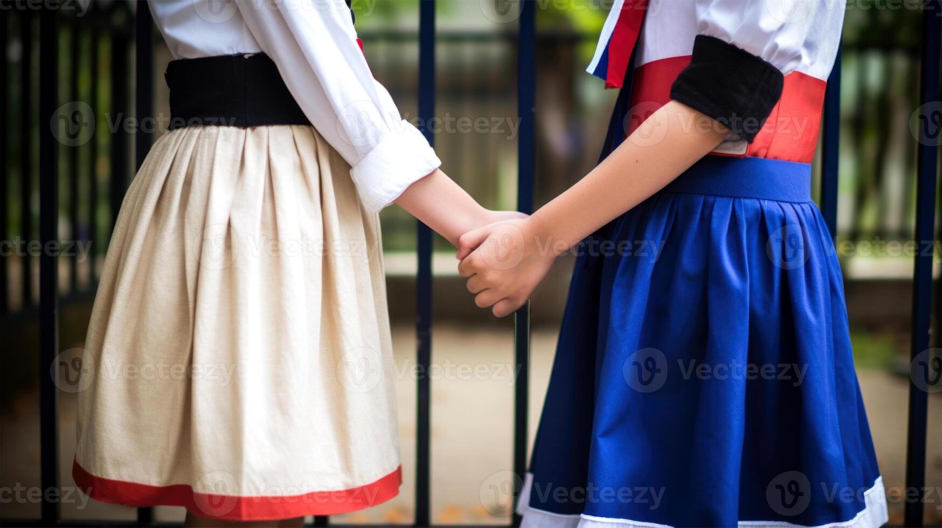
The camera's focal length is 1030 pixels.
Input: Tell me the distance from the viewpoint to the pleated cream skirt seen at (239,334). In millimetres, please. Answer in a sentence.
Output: The pleated cream skirt seen at (239,334) appears at a camera distance of 1067 mm.
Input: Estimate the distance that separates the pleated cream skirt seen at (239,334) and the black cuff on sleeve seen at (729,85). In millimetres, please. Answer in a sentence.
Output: The black cuff on sleeve seen at (729,85) lies at a distance from the pleated cream skirt seen at (239,334) of about 564 mm.
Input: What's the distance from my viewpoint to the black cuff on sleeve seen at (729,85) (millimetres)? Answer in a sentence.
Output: The black cuff on sleeve seen at (729,85) lies at roughly 1044 mm from the camera.
